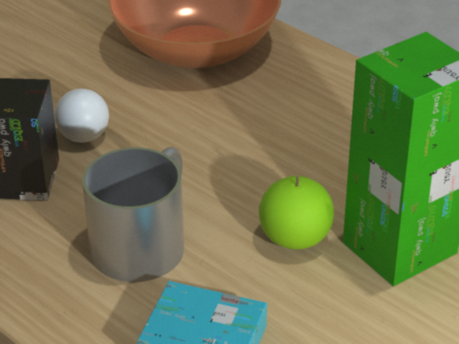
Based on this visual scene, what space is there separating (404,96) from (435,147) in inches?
2.50

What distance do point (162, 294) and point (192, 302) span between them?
27 millimetres

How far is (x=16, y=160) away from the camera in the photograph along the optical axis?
1.074 m

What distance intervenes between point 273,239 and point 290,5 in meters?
2.142

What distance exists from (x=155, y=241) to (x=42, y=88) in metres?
0.192

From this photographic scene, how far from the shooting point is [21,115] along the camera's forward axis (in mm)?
1048

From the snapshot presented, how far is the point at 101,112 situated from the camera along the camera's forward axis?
45.18 inches

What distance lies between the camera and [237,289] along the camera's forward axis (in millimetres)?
1009

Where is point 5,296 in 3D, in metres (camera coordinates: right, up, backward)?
(-0.189, -0.105, -1.004)

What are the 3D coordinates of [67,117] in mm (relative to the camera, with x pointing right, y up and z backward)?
(-156, 53, -1140)

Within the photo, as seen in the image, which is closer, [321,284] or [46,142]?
[321,284]

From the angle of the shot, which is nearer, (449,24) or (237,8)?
(237,8)

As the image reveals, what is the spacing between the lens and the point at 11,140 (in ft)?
3.479

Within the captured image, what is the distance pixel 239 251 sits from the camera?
3.432ft

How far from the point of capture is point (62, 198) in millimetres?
1105

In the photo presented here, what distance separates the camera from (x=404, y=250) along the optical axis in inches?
38.99

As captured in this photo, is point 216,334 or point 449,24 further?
point 449,24
